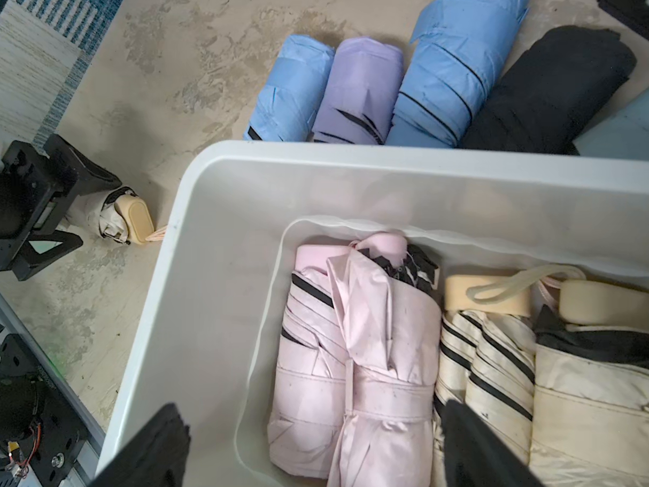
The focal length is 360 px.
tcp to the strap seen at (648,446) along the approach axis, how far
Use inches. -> Around 2.0 inches.
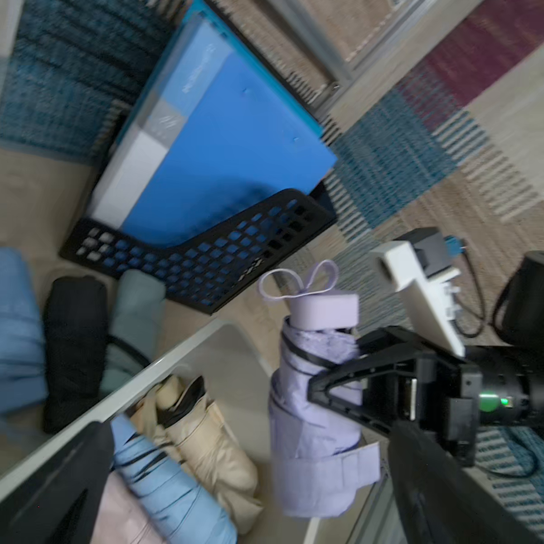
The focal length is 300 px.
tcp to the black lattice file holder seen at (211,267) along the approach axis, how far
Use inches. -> Around 13.1 inches.
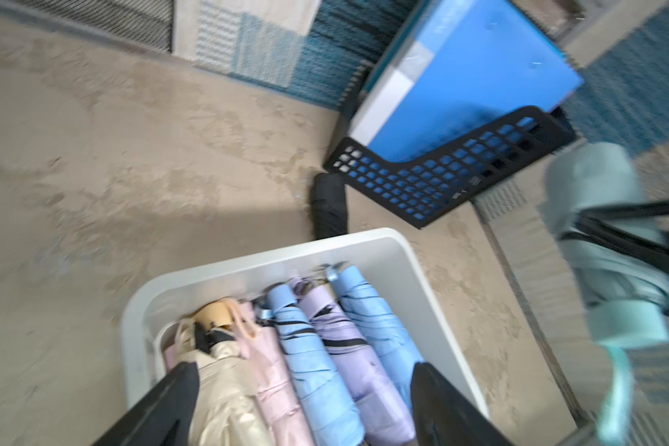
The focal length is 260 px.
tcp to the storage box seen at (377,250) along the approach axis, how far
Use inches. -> Around 8.3 inches.
